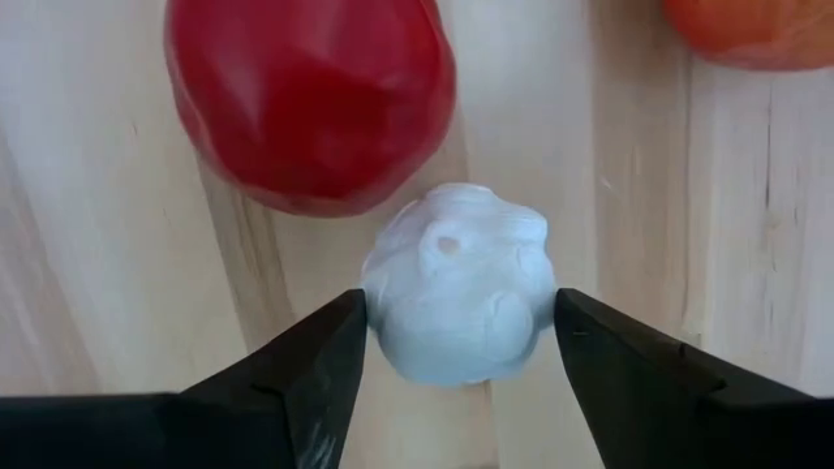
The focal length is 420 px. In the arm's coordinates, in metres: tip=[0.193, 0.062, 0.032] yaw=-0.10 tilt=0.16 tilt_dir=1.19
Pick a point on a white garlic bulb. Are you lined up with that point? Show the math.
White garlic bulb: pixel (459, 302)
Spot straight below the gripper: (465, 308)
Gap right in the picture ≈ -0.003 m
Gap up in the picture ≈ 0.005 m
Picture right, in the arm's axes = (cos(yaw), sin(yaw)) = (cos(-0.10), sin(-0.10)) = (0.995, -0.100)
Picture up, in the arm's axes = (-sin(yaw), cos(yaw)) = (0.100, 0.995)
Move = gap right × picture right + gap up × picture up = -0.003 × (0.995, -0.100) + 0.005 × (0.100, 0.995) = (-0.002, 0.005) m
Goal = tip + move = (0.193, 0.062) + (-0.002, 0.005) = (0.191, 0.067) m
Distance to move = √((-0.002)² + 0.005²) = 0.005 m
Lined up (within 0.02 m)? 0.005 < 0.02, so yes
